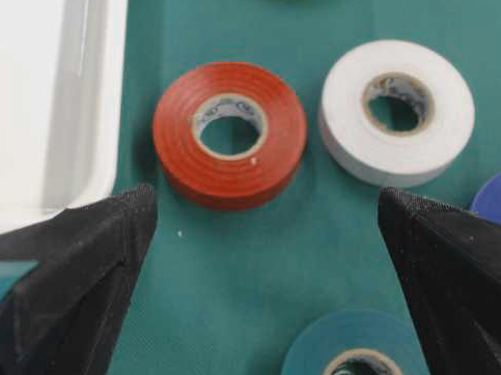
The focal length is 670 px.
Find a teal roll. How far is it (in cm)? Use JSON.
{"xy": [309, 354], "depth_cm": 28.9}
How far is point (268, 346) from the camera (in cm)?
30.2
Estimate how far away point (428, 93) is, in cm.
33.9
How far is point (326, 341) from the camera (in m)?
0.29
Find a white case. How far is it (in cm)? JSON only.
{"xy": [15, 85], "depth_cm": 34.4}
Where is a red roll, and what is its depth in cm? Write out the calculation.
Pixel: (181, 151)
Opposite edges: (154, 136), (306, 136)
Span in pixels = 306 − 154 = 152 px
Real span ≈ 7.4 cm
Depth = focal length × real span / span in pixels = 670 × 7.4 / 152 = 32.6 cm
